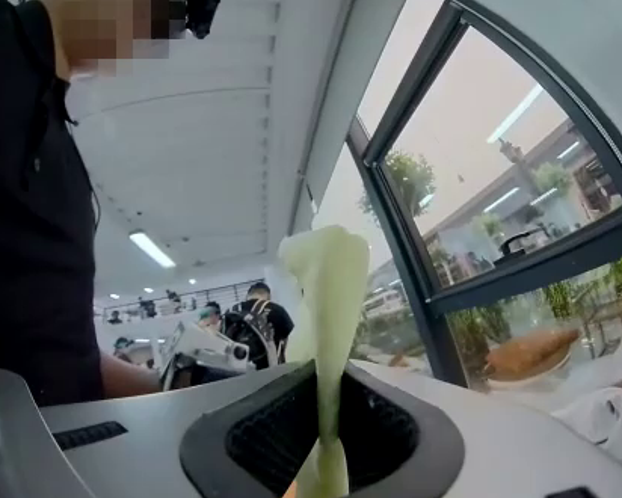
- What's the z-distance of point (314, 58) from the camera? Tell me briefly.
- Measured from the camera, point (314, 58) is 117.7 cm away.
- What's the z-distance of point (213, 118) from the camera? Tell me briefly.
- Measured from the camera, point (213, 118) is 169.6 cm away.
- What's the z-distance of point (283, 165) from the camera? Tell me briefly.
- Measured from the camera, point (283, 165) is 210.9 cm away.
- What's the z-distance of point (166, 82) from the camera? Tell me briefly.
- Measured from the camera, point (166, 82) is 129.1 cm away.
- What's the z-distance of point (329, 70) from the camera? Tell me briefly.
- Measured from the camera, point (329, 70) is 121.6 cm away.
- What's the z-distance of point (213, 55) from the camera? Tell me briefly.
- Measured from the camera, point (213, 55) is 123.0 cm away.
